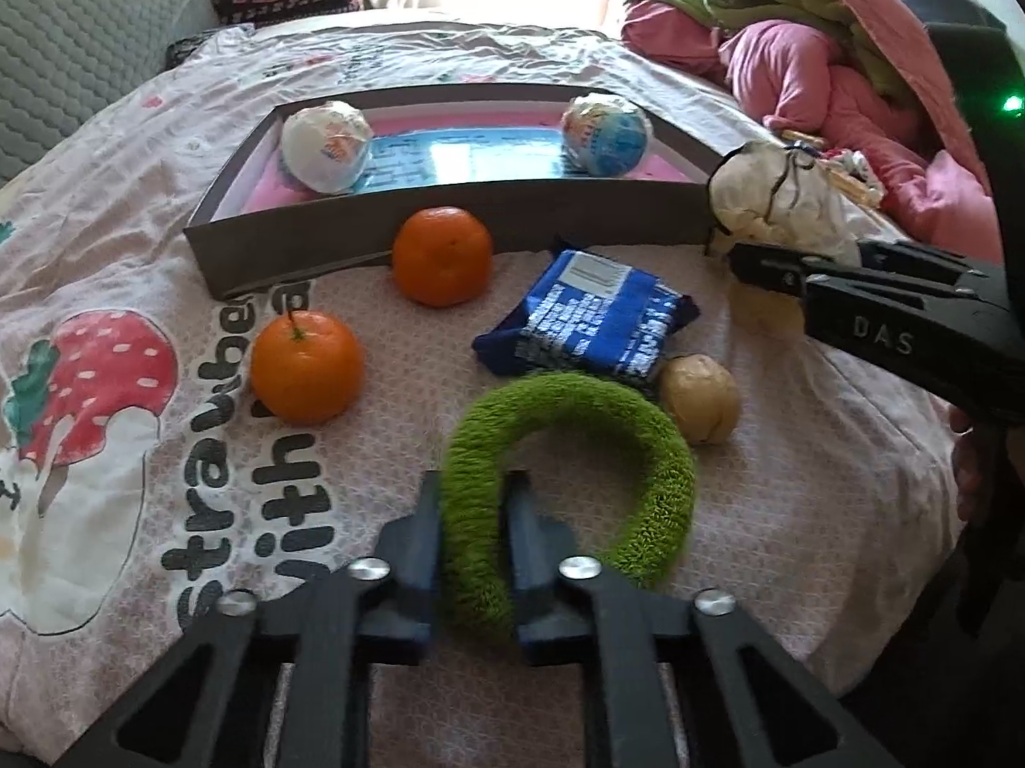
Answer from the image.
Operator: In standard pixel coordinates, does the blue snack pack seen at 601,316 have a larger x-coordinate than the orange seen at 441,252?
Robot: Yes
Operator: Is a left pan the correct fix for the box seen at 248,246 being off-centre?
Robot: Yes
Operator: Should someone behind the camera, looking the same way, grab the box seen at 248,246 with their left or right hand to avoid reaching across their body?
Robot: Left
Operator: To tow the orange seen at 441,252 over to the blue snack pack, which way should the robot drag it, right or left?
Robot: Right
